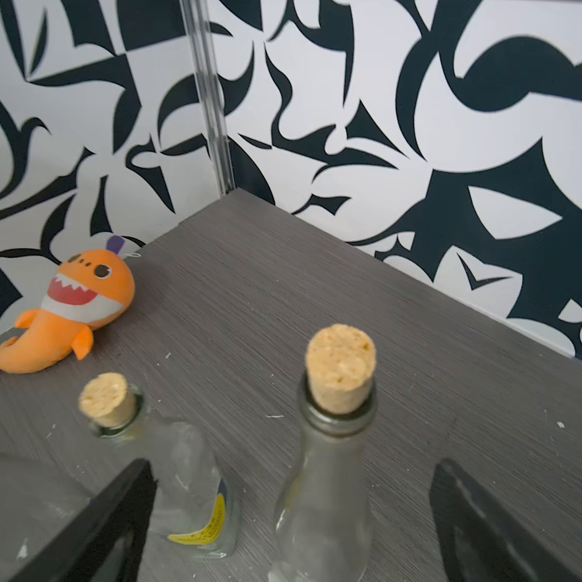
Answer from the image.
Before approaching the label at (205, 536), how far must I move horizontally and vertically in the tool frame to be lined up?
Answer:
Go 73mm left and 200mm down.
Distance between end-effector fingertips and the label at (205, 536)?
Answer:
Around 232mm, I'd say.
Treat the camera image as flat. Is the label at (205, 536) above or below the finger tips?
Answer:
In the camera image, the label at (205, 536) is below the finger tips.
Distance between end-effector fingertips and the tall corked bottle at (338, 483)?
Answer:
Around 42mm, I'd say.
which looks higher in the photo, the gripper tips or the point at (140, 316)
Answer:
The point at (140, 316) is higher in the photo.
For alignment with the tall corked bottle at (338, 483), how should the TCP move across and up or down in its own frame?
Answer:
Move 14mm right and 34mm down.
